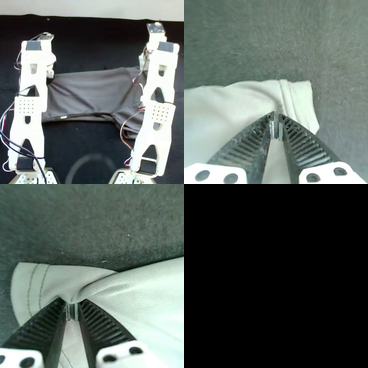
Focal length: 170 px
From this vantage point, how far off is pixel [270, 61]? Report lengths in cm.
15.6 cm

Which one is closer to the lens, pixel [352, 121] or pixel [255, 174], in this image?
Pixel [255, 174]

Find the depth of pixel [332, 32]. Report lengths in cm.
14.9 cm

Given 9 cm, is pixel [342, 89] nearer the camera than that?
No

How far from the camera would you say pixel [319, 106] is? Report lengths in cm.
16.3 cm

